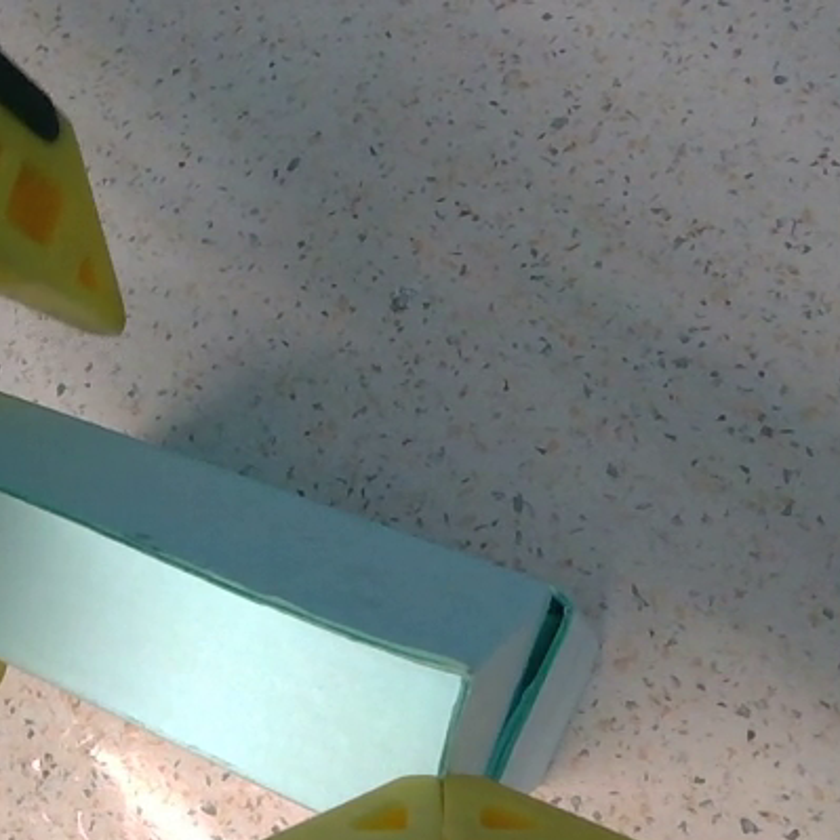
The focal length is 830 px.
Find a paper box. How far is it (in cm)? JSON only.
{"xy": [333, 653], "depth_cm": 11.0}
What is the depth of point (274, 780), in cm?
11.9
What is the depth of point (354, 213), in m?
0.257
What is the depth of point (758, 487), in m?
0.211
